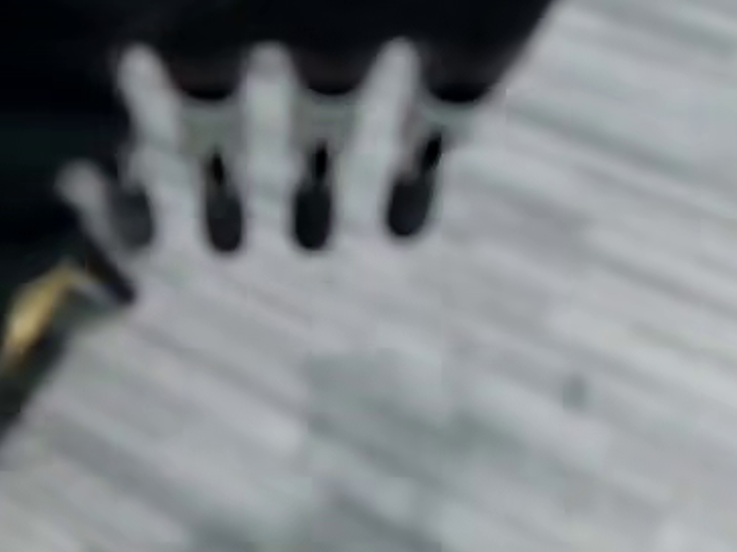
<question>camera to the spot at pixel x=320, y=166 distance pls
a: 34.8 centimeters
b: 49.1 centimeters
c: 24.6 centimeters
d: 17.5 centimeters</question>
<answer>d</answer>
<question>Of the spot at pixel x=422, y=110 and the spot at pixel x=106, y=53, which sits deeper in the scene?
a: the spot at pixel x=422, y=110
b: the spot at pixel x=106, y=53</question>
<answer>a</answer>
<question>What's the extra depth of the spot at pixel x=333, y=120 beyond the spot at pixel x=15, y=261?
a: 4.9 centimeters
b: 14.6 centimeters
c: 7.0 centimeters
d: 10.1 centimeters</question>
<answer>c</answer>
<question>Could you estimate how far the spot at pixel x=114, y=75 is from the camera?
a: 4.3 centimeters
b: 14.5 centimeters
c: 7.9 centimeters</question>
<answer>c</answer>
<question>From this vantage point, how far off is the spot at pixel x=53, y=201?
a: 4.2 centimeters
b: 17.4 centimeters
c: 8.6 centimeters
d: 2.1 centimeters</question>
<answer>c</answer>
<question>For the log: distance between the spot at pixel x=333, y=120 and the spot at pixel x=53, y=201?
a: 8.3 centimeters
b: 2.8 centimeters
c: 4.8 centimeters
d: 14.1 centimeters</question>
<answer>a</answer>
